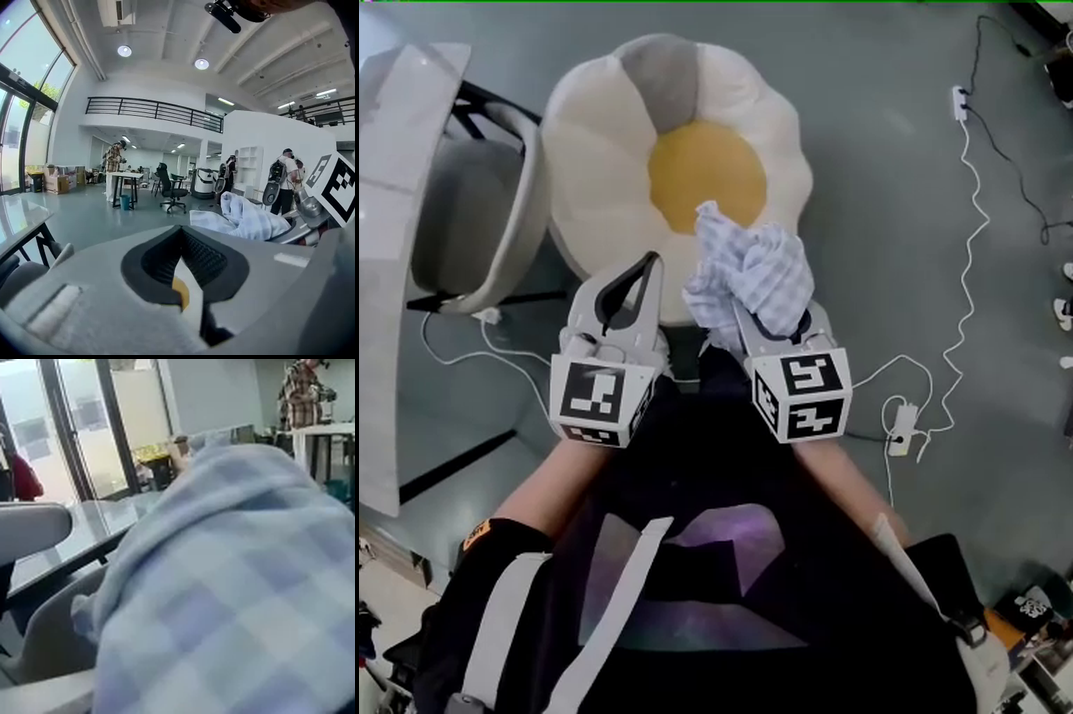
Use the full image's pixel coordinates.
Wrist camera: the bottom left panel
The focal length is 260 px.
### Is the gap between the camera and pixel <92, 430> smaller than 6 meters?
Yes.

### Is the gap between the camera and pixel <109, 372> smaller than 1 meter?
No.

### Is the gap between the camera and pixel <59, 422> smaller than 7.3 meters?
Yes.

